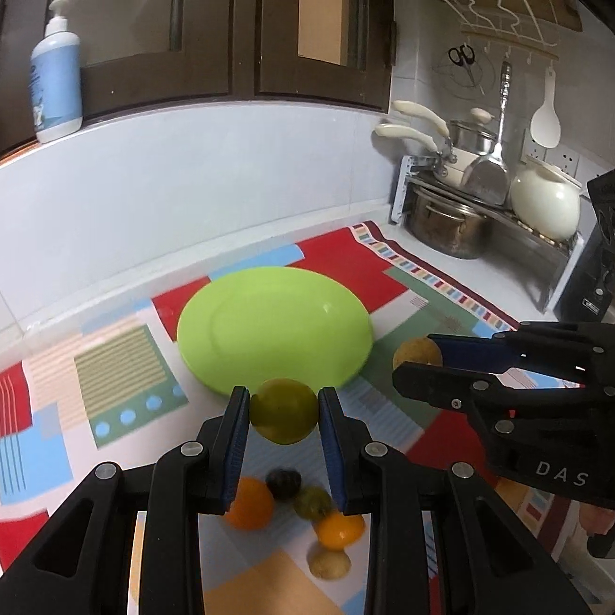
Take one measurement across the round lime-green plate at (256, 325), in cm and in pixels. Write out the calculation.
Actual size ≈ 21.7 cm
Opposite edges: (177, 333), (371, 326)
Apparent size = √((371 - 177)² + (333 - 326)²) = 194 px
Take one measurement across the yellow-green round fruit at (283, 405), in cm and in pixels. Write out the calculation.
Actual size ≈ 2.7 cm
Opposite edges: (283, 378), (283, 444)
Apparent size = 444 - 378 = 66 px
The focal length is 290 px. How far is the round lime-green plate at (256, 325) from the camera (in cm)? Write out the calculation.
Depth = focal length × actual size / apparent size = 290 × 21.7 / 194 = 32.4 cm
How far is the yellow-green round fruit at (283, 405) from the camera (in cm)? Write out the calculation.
Depth = focal length × actual size / apparent size = 290 × 2.7 / 66 = 11.9 cm
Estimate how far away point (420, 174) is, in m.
0.505
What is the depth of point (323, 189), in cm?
45.9
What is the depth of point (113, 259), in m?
0.308
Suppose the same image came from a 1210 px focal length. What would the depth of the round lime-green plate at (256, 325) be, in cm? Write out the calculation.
Depth = focal length × actual size / apparent size = 1210 × 21.7 / 194 = 135.3 cm
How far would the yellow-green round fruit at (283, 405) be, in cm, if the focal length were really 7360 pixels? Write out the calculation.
Depth = focal length × actual size / apparent size = 7360 × 2.7 / 66 = 301.1 cm
